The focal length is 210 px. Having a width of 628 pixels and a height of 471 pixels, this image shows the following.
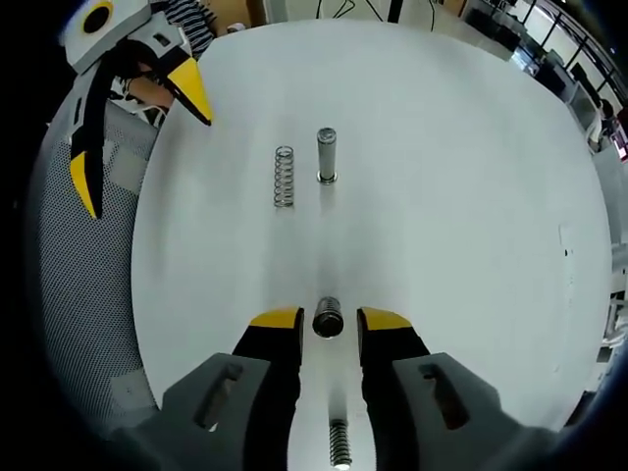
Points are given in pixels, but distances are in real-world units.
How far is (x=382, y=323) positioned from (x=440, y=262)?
0.343 ft

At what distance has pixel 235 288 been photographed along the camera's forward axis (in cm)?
15.1

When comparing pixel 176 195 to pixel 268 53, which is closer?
pixel 176 195

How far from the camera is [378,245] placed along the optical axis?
15.9cm

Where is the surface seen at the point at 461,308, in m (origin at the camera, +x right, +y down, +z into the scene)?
(0.124, 0.074, 0.141)

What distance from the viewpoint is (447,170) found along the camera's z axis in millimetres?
178

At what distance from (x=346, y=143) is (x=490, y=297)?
208mm

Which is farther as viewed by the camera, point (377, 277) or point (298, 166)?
point (298, 166)

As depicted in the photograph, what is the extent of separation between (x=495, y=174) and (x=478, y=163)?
2.9 centimetres

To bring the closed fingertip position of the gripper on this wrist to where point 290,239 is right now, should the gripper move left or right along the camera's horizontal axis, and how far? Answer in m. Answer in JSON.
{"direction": "left", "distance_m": 0.028}

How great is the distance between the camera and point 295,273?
0.154 metres

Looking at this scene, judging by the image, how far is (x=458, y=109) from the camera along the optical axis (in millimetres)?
205

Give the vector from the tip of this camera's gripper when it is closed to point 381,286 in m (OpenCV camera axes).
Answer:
(0.042, -0.015, 0.025)

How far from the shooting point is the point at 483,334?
13.2 centimetres

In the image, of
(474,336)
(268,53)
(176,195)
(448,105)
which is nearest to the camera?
(474,336)

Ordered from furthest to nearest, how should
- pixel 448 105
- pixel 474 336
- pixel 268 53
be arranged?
pixel 268 53
pixel 448 105
pixel 474 336

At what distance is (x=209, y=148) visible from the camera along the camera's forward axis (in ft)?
0.621

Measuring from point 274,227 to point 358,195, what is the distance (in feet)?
0.243

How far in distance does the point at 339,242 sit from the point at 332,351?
3.39 inches

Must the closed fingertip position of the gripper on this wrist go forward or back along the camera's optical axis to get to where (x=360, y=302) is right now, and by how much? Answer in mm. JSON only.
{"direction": "forward", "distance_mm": 21}

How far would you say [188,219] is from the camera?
0.168 m

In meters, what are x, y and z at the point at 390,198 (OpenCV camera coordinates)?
(0.059, -0.023, 0.170)

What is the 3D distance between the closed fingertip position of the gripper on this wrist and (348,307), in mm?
26

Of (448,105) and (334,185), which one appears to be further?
(448,105)

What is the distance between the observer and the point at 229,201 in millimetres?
172

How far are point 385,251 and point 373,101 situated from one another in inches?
6.67

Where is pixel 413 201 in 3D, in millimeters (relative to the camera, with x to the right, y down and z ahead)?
(81, -21, 169)
